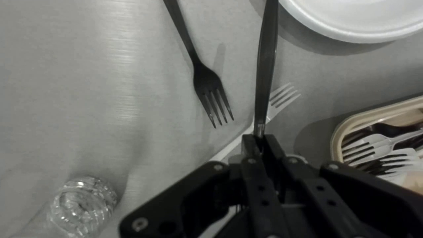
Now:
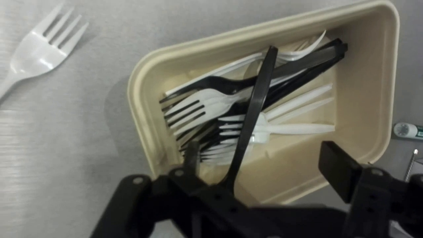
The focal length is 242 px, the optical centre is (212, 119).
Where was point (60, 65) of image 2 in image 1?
[274, 118]
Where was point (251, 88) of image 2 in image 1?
[412, 132]
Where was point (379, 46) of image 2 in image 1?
out of view
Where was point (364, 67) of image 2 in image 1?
out of view
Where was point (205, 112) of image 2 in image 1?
[374, 152]
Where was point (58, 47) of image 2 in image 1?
[276, 107]
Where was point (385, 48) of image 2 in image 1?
out of view
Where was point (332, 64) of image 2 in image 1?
out of view
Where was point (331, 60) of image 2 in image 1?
out of view
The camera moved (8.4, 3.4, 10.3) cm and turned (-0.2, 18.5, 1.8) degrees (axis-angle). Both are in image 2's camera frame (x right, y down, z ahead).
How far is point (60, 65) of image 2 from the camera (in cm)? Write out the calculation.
Same point in image 1: (274, 118)
Lens distortion: small
Corrected for the turn = (274, 118) rotated by (0.2, -18.5, -1.8) degrees = (194, 117)
Disparity in x = 194 - 60 = 134 px
Pixels from centre = 194 - 212 = -18 px
Depth = (focal length * move right - pixels from centre * move ahead) / disparity = (242 * 8.4 - (-18) * 10.3) / 134 = (2032.8 - (-185.4)) / 134 = 2218.2 / 134 = 16.6 cm
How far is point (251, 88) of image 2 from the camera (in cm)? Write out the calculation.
Same point in image 1: (412, 132)
Lens distortion: small
Corrected for the turn = (412, 132) rotated by (0.2, -18.5, -1.8) degrees = (305, 125)
Disparity in x = 305 - 251 = 54 px
Pixels from centre = 305 - 212 = 93 px
Depth = (focal length * move right - pixels from centre * move ahead) / disparity = (242 * 8.4 - 93 * 10.3) / 54 = (2032.8 - 957.9) / 54 = 1074.9 / 54 = 19.9 cm
